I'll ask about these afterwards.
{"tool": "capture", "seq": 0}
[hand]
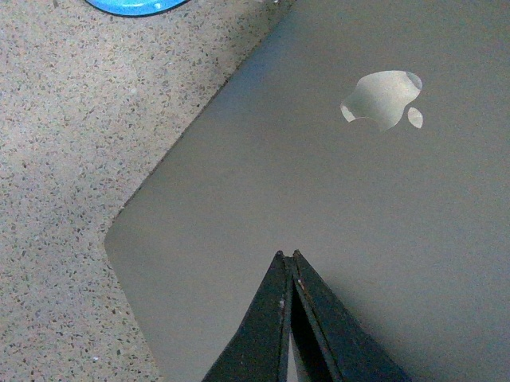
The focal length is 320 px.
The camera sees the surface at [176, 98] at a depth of 0.213 m.
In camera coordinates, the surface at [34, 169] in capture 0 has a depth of 0.221 m.
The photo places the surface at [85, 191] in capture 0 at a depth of 0.212 m.
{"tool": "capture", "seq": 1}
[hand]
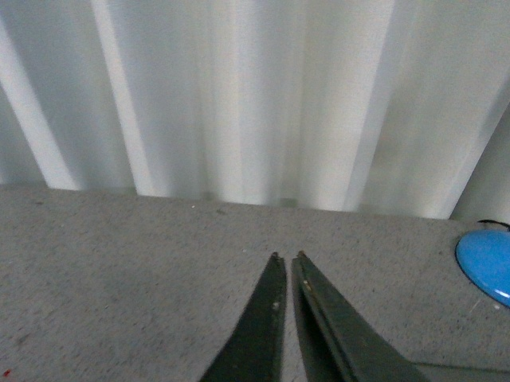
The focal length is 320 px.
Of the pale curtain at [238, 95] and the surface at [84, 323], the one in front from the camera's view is the surface at [84, 323].
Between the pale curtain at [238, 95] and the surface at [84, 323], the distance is 0.304 m.
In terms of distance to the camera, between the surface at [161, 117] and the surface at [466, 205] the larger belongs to the surface at [466, 205].
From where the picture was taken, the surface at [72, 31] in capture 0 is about 0.235 m away.
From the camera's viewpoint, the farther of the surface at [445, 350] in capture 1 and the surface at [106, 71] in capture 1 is the surface at [106, 71] in capture 1.
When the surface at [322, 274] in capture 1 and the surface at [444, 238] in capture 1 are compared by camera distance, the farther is the surface at [444, 238] in capture 1.
